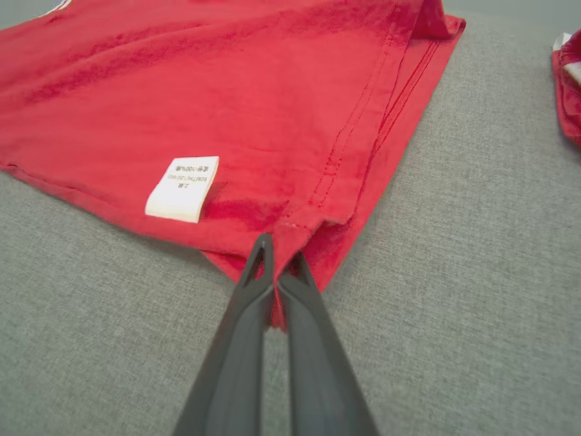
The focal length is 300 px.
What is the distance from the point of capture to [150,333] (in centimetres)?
11.9

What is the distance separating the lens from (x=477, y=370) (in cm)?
11.1

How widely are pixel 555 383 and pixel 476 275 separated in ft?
0.144

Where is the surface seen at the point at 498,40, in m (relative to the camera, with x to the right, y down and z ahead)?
(0.163, -0.139, 0.238)

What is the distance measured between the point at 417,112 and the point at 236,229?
127 mm

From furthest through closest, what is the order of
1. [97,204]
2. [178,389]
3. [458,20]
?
[458,20] > [97,204] > [178,389]

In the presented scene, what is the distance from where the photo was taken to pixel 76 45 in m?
0.220

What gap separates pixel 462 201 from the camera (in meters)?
0.147

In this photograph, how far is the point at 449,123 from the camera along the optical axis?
0.175 m

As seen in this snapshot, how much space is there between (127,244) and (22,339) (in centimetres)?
6.0

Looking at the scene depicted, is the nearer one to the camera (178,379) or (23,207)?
(178,379)

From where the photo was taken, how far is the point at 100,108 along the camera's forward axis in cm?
18.8

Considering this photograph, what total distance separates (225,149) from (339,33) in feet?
0.428

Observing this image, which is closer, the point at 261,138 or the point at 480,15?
the point at 261,138

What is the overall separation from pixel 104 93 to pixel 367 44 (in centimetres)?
18.8

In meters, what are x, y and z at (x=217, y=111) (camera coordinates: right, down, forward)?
(-0.046, -0.067, 0.184)

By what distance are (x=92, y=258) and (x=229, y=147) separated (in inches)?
3.59

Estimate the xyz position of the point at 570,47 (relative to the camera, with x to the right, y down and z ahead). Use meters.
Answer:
(0.178, -0.108, 0.191)

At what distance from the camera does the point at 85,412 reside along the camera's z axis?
106 millimetres

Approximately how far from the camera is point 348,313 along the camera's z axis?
121 millimetres

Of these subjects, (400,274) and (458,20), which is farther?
(458,20)

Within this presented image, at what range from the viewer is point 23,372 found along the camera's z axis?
0.112 m

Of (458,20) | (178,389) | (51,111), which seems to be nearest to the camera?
(178,389)
